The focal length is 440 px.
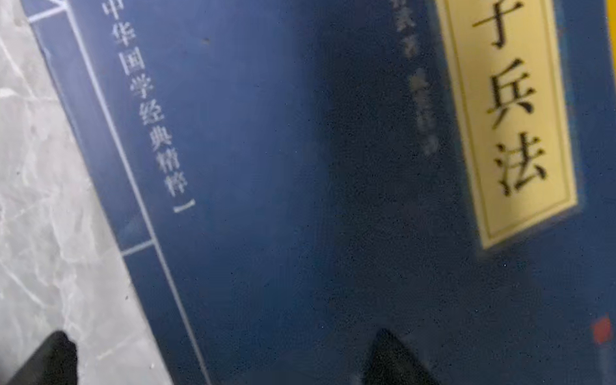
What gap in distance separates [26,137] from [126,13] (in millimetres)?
71

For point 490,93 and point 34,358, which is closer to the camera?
point 34,358

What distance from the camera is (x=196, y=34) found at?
0.271 feet

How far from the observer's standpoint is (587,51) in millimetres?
126

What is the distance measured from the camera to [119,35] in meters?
0.076

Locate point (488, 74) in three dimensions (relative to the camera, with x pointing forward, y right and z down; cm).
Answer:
(11.5, 4.2, -2.7)

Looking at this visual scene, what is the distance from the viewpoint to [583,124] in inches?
5.17

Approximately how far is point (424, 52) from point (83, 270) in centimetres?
12.0

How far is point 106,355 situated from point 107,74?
4.33 inches

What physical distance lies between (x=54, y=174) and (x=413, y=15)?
0.367 feet

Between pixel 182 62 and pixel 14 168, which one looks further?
pixel 14 168

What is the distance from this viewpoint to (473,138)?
11.7cm

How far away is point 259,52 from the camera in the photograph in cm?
8.9

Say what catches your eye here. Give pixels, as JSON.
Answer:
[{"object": "thin navy book", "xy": [308, 131]}]

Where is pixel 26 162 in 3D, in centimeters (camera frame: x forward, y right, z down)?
(12.3, -8.7, -0.7)

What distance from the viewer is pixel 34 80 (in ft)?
0.386

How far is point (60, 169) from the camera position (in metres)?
0.129

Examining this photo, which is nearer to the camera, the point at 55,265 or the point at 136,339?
the point at 55,265
